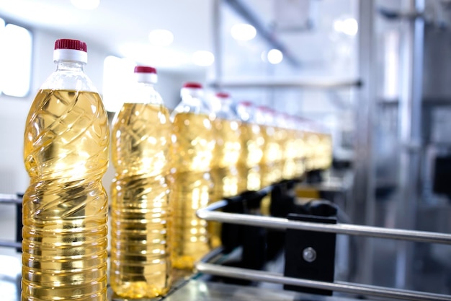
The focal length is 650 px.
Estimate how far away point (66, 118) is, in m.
0.627
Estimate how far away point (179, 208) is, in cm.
90.3
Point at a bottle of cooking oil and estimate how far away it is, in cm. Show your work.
Position in the image: (140, 193)
Opposite edges: (140, 297), (142, 66)
Size in the image = sqrt((142 - 140)^2 + (297 - 66)^2) = 231 px
True size: about 26.5 cm
Distance from the camera = focal length * true size / size in the image = 650 * 26.5 / 231 = 74.6 cm
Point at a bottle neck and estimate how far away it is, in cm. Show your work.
Position in the image: (70, 66)
Opposite edges: (56, 65), (83, 66)
Size in the image = sqrt((83 - 56)^2 + (66 - 65)^2) = 27 px
True size: about 2.7 cm
Distance from the camera = focal length * true size / size in the image = 650 * 2.7 / 27 = 65.0 cm
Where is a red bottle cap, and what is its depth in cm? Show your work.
Position in the image: (70, 50)
Opposite edges: (54, 49), (87, 53)
Size in the image = sqrt((87 - 54)^2 + (53 - 49)^2) = 33 px
True size: about 3.2 cm
Distance from the camera = focal length * true size / size in the image = 650 * 3.2 / 33 = 63.0 cm
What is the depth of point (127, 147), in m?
0.746
